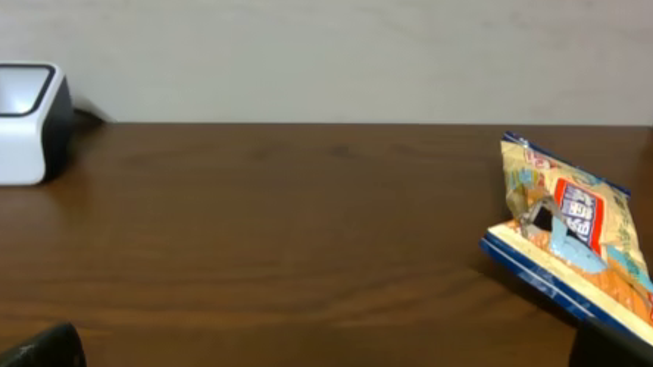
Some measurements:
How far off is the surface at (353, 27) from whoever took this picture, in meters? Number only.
0.551
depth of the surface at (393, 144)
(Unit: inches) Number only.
22.2
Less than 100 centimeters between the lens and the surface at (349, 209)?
Yes
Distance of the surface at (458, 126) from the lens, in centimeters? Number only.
61.6
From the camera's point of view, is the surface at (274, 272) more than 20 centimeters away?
Yes
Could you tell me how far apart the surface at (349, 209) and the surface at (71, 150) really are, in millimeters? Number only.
320
